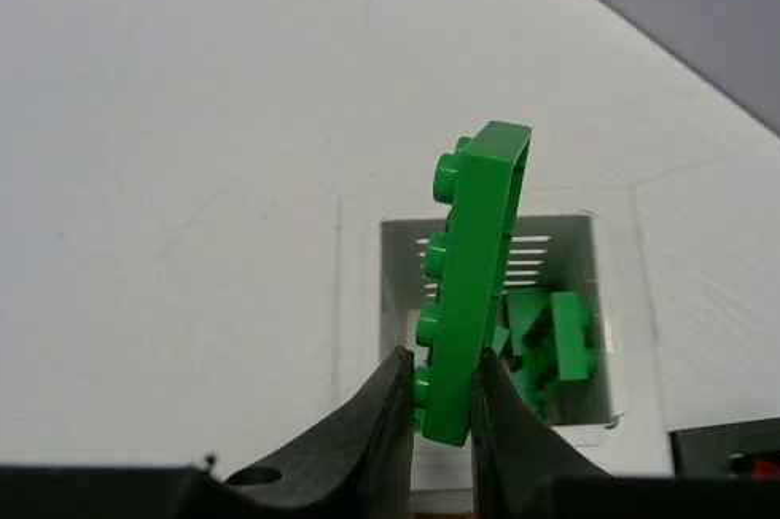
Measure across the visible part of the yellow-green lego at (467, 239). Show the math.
Real size ~ 6.5 cm
Edges: (430, 439), (489, 123)
Size in the image = sqrt((489 - 430)**2 + (439 - 123)**2) = 321 px
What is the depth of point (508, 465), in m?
0.080
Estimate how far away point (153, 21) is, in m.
0.413
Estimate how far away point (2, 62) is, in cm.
40.3
